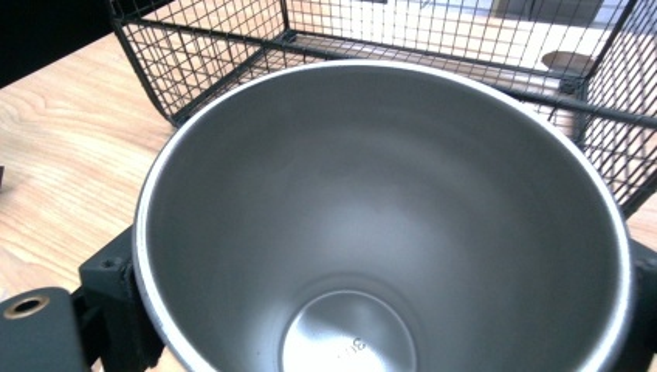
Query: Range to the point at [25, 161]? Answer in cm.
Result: 29.9
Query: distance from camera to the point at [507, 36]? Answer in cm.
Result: 37.7
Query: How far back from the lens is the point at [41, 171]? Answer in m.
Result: 0.288
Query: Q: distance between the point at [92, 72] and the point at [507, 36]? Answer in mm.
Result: 489
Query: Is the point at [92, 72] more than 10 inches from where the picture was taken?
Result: yes
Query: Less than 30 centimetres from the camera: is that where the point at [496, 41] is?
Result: no
